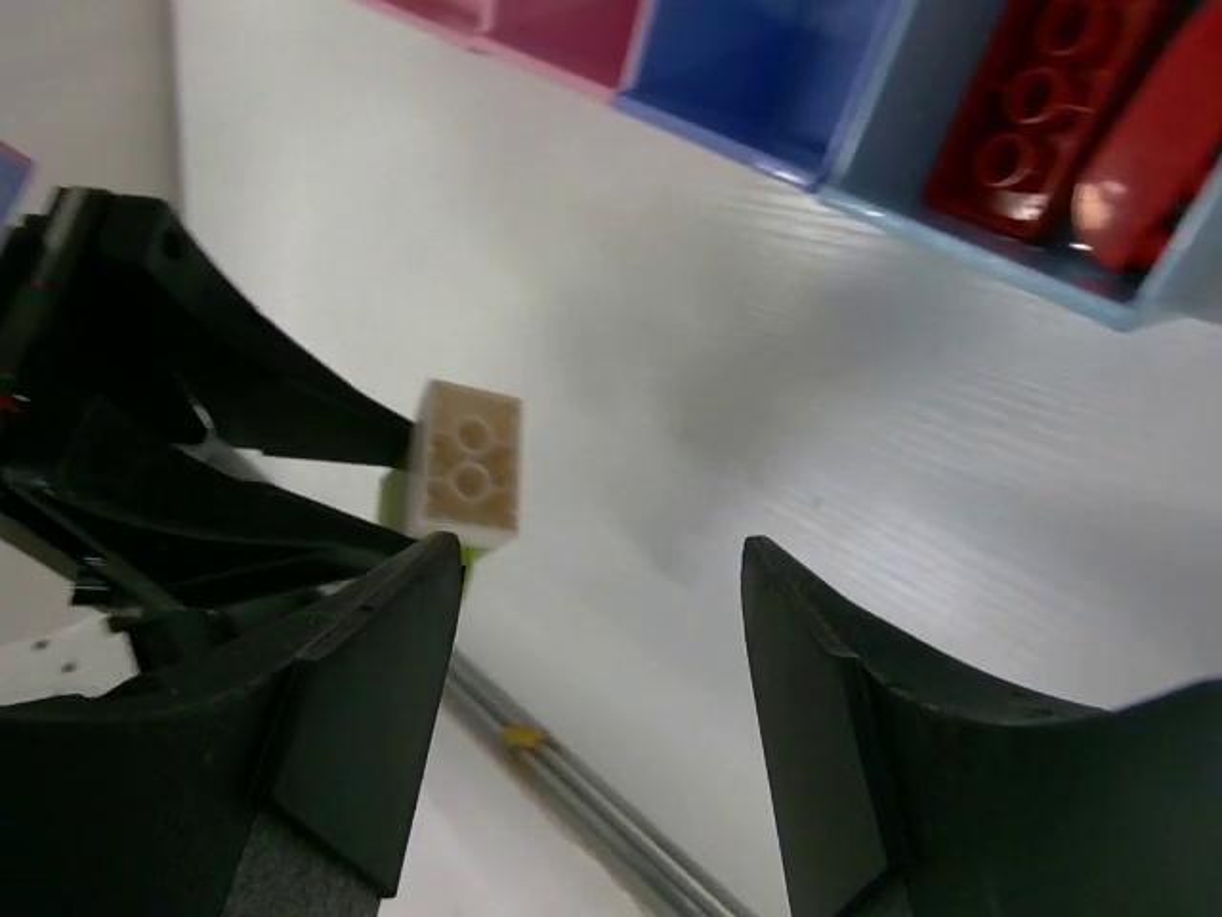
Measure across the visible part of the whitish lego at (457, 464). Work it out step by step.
Real size ≈ 3.4 cm
Edges: (409, 462), (517, 467)
Size in pixels = √((517 − 409)² + (467 − 462)²) = 108 px
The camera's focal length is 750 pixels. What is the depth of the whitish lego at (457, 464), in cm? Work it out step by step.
Depth = focal length × real size ÷ size in pixels = 750 × 3.4 ÷ 108 = 23.6 cm
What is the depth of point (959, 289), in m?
0.23
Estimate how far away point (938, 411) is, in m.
0.24
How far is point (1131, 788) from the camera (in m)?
0.04
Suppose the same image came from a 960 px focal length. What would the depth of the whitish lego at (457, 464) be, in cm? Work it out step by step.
Depth = focal length × real size ÷ size in pixels = 960 × 3.4 ÷ 108 = 30.2 cm
